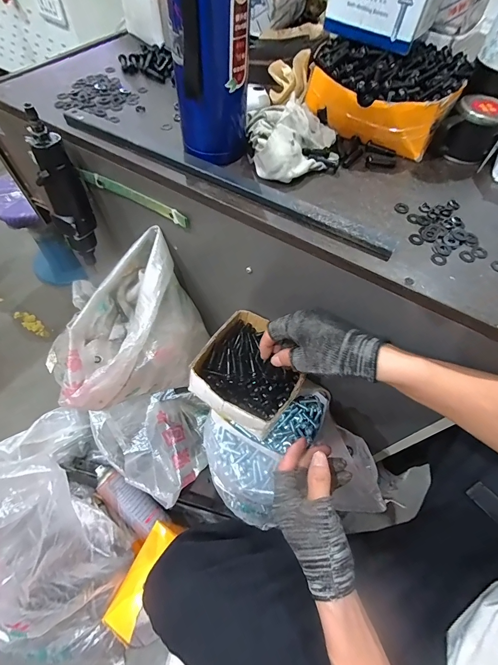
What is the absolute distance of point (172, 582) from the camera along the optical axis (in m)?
0.37

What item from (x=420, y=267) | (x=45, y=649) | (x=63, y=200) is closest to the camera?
(x=420, y=267)

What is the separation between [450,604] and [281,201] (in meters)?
0.48

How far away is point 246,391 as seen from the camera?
0.47 metres

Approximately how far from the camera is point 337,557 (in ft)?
1.07

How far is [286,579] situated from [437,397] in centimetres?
26.0

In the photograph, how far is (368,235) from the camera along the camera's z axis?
0.33 meters

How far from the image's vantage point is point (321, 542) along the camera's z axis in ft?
1.08

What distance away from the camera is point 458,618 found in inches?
14.44

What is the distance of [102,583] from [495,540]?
1.950ft

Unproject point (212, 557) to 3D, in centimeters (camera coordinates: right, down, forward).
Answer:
(-4.2, 26.2, 38.1)

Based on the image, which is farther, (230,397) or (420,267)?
(230,397)

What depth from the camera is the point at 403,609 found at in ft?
1.22

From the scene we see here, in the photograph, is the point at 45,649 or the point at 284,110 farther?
the point at 45,649

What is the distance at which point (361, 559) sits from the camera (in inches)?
15.99

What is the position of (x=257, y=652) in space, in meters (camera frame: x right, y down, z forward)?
(0.009, 0.329, 0.338)

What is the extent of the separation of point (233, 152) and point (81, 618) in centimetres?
79.5

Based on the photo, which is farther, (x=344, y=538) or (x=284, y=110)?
(x=284, y=110)

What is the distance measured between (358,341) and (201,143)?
0.967 ft

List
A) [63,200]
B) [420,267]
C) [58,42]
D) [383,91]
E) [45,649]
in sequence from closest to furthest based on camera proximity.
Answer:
[420,267] < [383,91] < [63,200] < [45,649] < [58,42]

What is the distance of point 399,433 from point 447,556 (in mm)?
191

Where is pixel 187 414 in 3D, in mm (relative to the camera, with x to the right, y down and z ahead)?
(-145, 194, 776)

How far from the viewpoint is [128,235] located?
54.9cm
